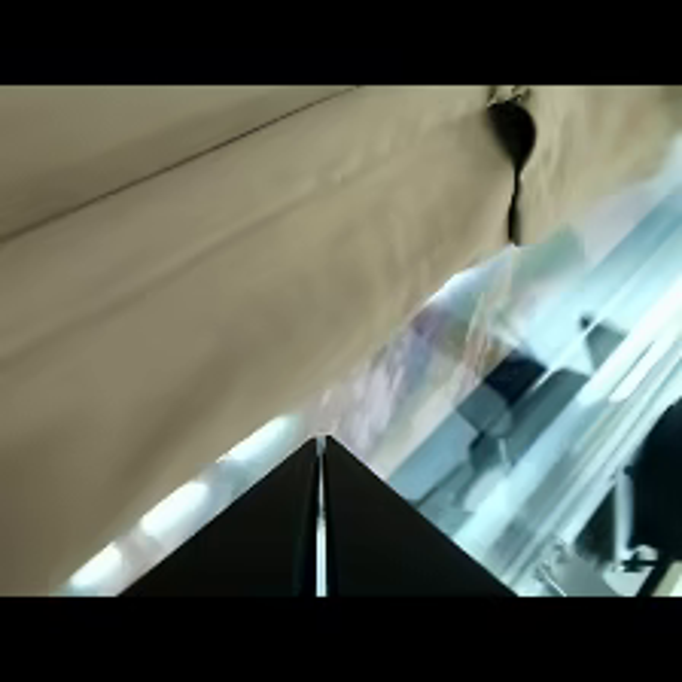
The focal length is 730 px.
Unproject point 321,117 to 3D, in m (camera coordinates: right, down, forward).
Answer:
(0.001, -0.091, 0.280)

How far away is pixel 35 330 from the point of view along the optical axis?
22.2 centimetres

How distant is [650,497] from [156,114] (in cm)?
56.1

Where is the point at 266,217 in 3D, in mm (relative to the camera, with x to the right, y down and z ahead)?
(-19, -51, 276)

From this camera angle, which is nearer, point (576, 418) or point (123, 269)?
point (123, 269)

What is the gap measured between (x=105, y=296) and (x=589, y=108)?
31.9cm

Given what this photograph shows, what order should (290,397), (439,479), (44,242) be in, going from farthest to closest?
(439,479), (290,397), (44,242)

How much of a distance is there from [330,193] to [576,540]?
1.321 feet

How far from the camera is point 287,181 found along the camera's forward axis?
0.28m

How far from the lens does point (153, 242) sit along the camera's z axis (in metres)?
0.24

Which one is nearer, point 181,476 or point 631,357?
point 181,476

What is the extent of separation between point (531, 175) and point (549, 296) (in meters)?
0.13

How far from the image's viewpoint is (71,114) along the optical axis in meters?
0.21

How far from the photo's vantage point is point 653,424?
2.071 feet

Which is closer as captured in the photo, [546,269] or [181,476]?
[181,476]

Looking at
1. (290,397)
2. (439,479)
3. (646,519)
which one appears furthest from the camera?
(646,519)

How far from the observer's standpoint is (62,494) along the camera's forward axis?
245 millimetres

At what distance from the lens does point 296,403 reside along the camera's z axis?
0.33 m

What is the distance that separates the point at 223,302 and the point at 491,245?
0.18 m

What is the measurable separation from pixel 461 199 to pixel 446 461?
0.18m

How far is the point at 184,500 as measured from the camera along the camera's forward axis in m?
0.30

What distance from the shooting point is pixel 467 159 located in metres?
0.35

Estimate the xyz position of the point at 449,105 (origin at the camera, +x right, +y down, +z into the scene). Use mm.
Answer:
(60, -113, 333)
